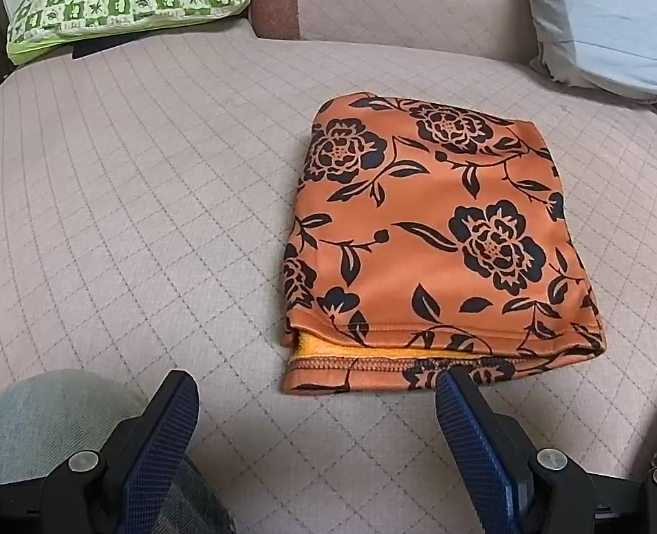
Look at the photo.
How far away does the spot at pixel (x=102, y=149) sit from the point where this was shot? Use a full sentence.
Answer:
The spot at pixel (x=102, y=149) appears at a camera distance of 46.8 centimeters.
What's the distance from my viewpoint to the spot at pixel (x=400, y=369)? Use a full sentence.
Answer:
The estimated depth of the spot at pixel (x=400, y=369) from the camera is 28.1 centimeters.
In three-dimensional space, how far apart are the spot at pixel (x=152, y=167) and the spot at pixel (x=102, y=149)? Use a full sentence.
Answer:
The 3D distance between the spot at pixel (x=152, y=167) and the spot at pixel (x=102, y=149) comes to 8.9 centimeters.
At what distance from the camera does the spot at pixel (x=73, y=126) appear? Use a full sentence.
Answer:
Relative to the camera, the spot at pixel (x=73, y=126) sits at a depth of 49.7 centimeters.
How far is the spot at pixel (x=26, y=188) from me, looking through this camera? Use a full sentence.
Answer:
From where the picture was taken, the spot at pixel (x=26, y=188) is about 42.2 centimeters away.
